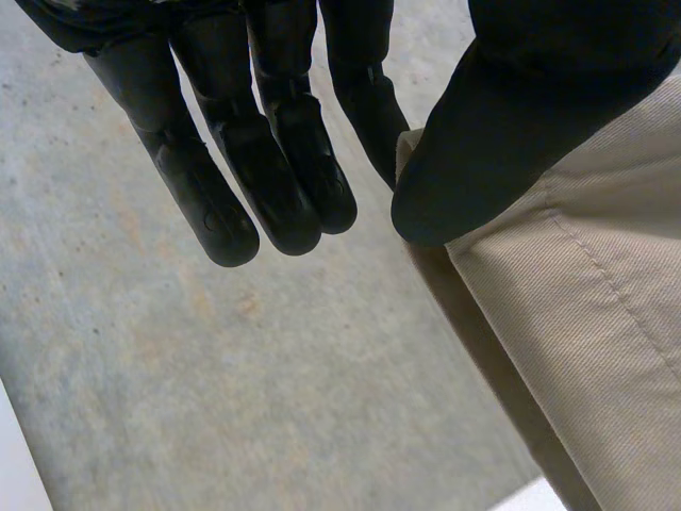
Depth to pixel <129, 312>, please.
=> 57.2 centimeters.
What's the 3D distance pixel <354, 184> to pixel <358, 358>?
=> 25.9 centimeters.
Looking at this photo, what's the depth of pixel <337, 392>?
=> 58.5 centimeters.
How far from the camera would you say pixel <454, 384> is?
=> 60.5 centimeters.
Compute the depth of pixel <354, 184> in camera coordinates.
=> 63.9 centimeters.
